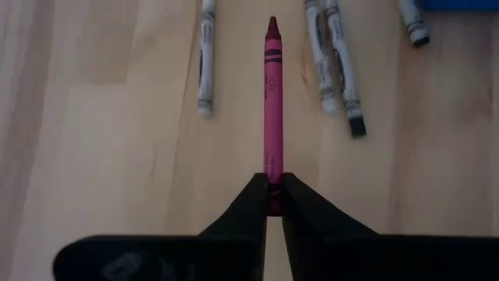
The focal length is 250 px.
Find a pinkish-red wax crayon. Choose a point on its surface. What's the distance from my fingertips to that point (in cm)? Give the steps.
Where the fingertips would meet: pixel (274, 187), depth ≈ 11.0 cm
Pinkish-red wax crayon: pixel (272, 101), depth ≈ 11.0 cm
Ahead = object depth − fingertip depth = 11.0 − 11.0 = 0.0 cm
Right of the fingertips ≈ -0.1 cm
Down from the fingertips ≈ -3.7 cm
Distance = √(ahead² + right² + down²) = √(0.0² + (-0.1)² + (-3.7)²) = 3.7 cm
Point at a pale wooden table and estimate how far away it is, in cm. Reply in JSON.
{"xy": [117, 117], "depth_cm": 17.6}
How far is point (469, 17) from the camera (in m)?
0.147
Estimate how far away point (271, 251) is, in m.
0.148
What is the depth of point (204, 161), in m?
0.161
